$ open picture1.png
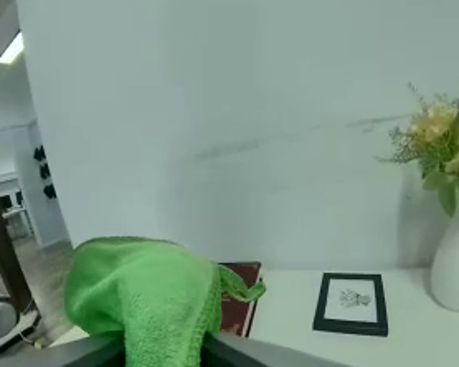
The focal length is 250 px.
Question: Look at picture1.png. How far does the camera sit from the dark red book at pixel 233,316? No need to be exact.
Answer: The dark red book at pixel 233,316 sits about 13 inches away.

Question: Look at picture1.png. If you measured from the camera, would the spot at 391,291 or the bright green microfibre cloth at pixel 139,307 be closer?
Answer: The bright green microfibre cloth at pixel 139,307 is in front.

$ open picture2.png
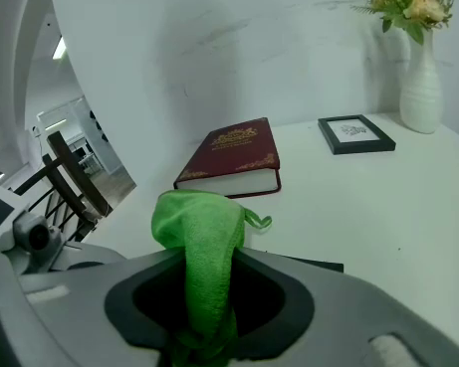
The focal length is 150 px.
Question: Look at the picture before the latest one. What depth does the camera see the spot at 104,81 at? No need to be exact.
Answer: Somewhere near 24 inches.

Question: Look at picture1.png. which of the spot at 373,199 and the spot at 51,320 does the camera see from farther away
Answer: It would be the spot at 51,320.

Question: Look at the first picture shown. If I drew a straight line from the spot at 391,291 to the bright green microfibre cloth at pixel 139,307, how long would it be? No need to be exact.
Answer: About 18 inches.

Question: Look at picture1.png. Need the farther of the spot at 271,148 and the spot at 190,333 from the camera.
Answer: That's the spot at 271,148.

